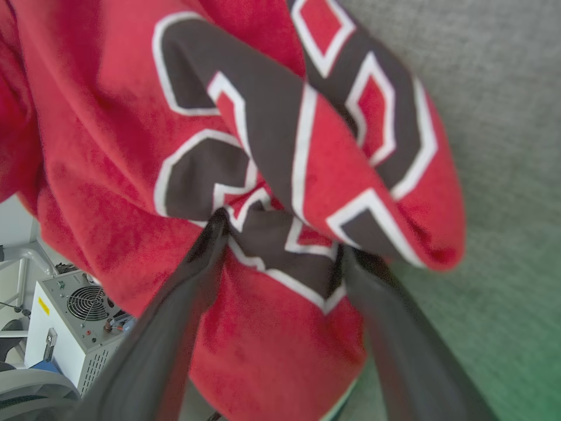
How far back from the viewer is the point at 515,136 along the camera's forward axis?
0.05m

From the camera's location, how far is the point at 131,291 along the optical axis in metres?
0.12

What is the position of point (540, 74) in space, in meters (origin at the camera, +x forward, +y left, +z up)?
(0.048, -0.045, 0.024)

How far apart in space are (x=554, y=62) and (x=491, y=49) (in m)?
0.01

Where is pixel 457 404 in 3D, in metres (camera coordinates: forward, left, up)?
(0.051, -0.032, -0.036)

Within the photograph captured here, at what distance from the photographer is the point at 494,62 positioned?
5.3cm

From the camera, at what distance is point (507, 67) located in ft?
0.17

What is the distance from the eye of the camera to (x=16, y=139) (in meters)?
0.12

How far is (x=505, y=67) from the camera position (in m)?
0.05

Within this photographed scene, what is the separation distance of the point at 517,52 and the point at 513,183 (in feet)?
0.08

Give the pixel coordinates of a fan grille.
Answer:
(81, 315)

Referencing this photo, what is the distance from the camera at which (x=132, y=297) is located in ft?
0.40

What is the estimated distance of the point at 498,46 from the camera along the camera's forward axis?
51 mm
